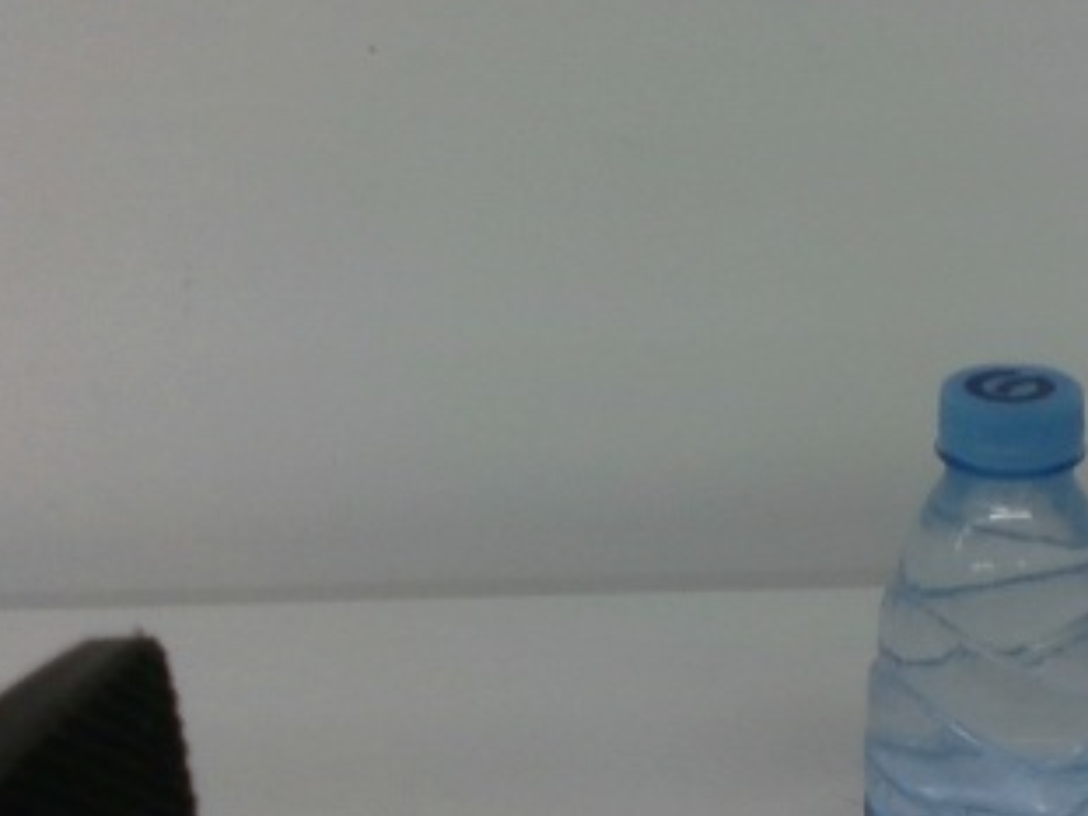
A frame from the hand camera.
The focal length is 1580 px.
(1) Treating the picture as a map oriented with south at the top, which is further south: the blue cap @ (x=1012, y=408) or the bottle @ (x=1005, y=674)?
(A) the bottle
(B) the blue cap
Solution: B
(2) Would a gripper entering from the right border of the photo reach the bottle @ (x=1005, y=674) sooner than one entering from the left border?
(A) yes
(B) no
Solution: A
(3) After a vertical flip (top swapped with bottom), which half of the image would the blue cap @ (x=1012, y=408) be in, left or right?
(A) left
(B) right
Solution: B
